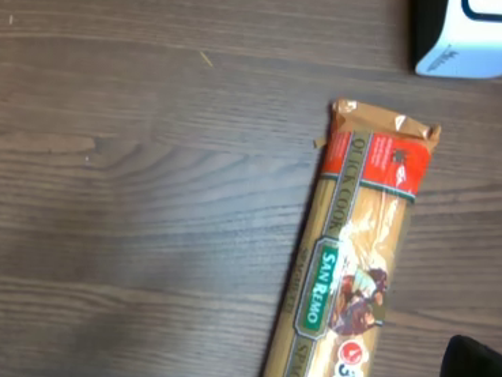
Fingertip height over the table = 28.5 centimeters
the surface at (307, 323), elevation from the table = 3.4 centimeters
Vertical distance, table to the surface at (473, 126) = 0.0 centimeters
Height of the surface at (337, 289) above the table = 4.0 centimeters
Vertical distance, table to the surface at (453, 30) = 6.1 centimeters
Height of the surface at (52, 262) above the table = 0.0 centimeters
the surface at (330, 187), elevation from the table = 2.5 centimeters
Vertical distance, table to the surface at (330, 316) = 4.0 centimeters
